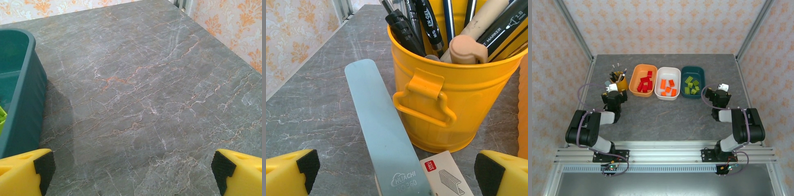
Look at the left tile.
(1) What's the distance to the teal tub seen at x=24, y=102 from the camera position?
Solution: Looks like 0.145 m.
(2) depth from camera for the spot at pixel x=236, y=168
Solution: 0.073 m.
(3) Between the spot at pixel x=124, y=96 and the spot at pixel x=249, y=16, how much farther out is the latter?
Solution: Close to 0.077 m.
